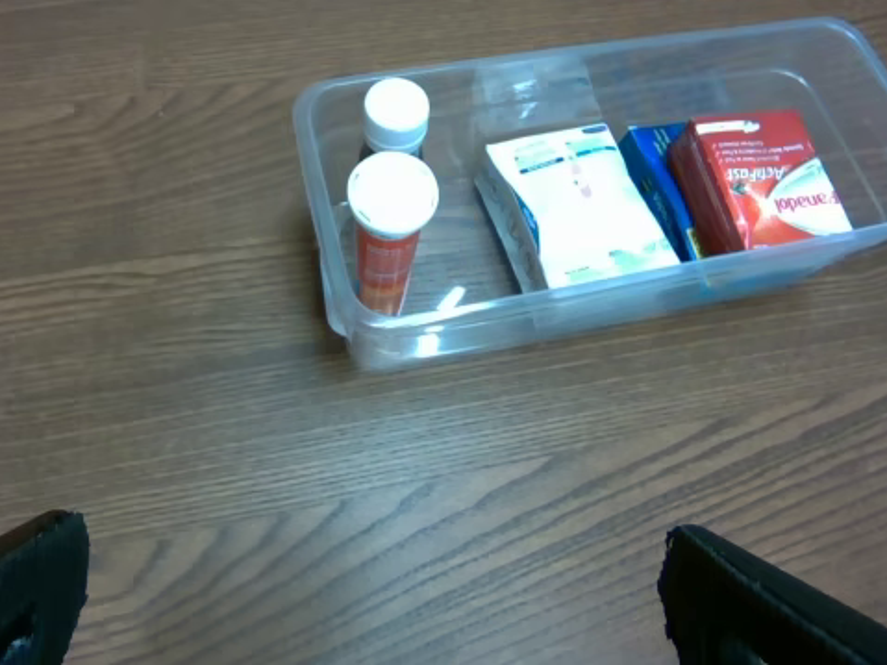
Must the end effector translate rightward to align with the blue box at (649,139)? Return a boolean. true
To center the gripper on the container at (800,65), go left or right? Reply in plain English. With respect to the fingers, the container at (800,65) is located on the right.
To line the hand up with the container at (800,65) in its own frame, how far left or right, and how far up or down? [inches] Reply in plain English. The alignment correction needed for the container at (800,65) in the gripper's frame is 9.8 in to the right and 2.3 in up.
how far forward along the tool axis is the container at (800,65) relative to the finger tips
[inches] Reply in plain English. Along the gripper's pointing direction, the container at (800,65) lies ahead of the fingertips by 12.2 in.
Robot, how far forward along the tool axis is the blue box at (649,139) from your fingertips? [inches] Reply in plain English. Counting only the direction the gripper points, the blue box at (649,139) is ahead of the jaw tips by 12.5 in.
